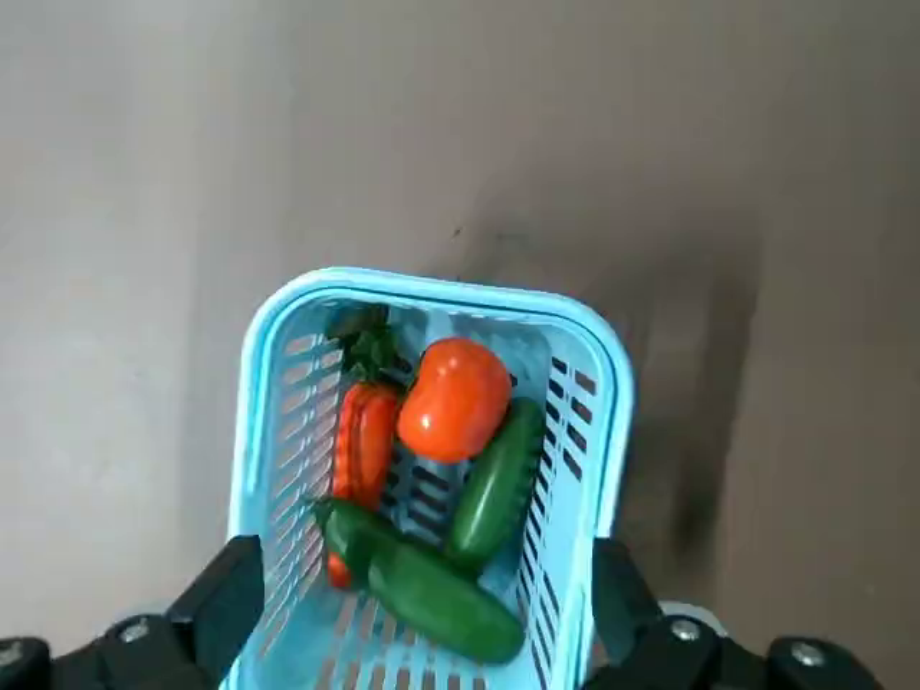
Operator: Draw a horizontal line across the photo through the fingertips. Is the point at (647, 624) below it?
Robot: Yes.
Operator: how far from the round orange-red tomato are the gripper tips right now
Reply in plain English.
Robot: Measured from the fingertips, the round orange-red tomato is 20.4 cm away.
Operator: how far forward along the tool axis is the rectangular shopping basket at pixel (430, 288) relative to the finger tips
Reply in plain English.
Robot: The fingertips would draw even with the rectangular shopping basket after a forward move of 12.8 cm.
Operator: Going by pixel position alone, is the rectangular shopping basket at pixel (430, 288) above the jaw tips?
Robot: Yes.
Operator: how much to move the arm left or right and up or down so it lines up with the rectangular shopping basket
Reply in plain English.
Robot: To center the rectangular shopping basket on the tool axis, the gripper moves 0.7 cm to the left and 6.9 cm up.
